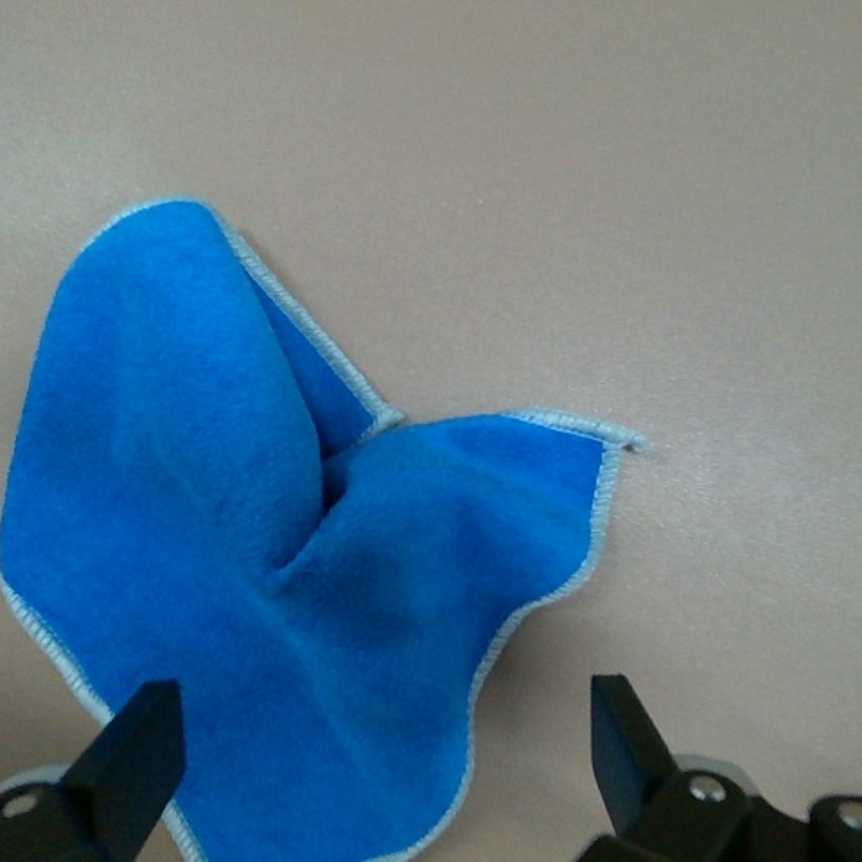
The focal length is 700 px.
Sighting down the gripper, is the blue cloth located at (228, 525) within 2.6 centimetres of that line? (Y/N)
N
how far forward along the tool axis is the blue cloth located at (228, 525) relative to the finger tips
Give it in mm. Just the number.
19
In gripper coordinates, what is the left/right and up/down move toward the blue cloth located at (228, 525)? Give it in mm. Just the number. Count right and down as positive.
[-42, -34]
